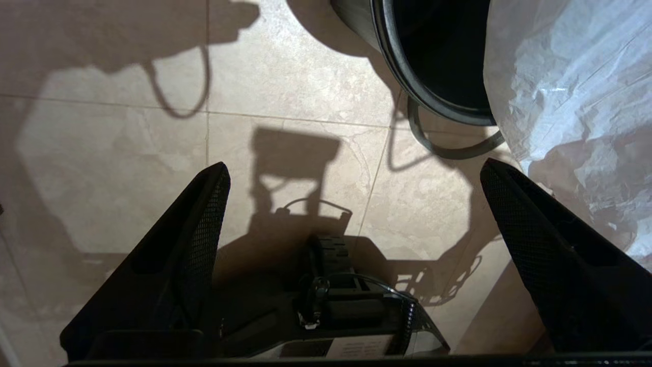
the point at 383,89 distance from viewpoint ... 547 millimetres
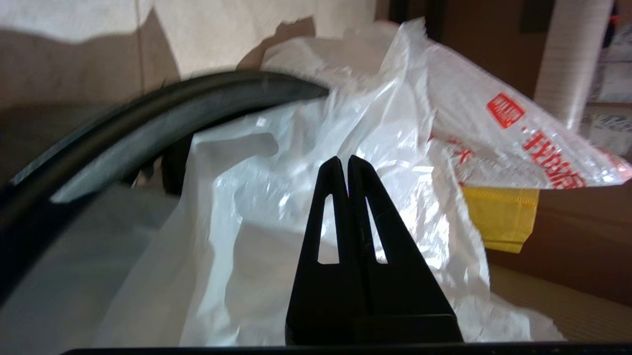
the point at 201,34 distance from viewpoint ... 378 millimetres
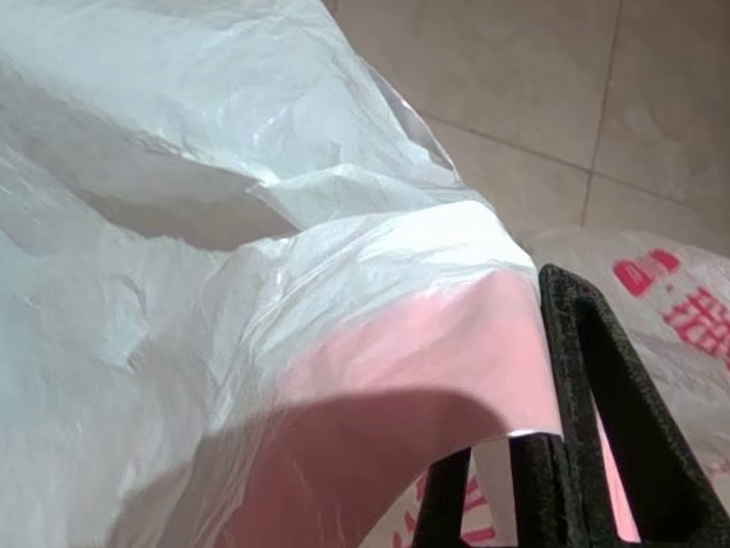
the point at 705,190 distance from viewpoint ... 830 millimetres
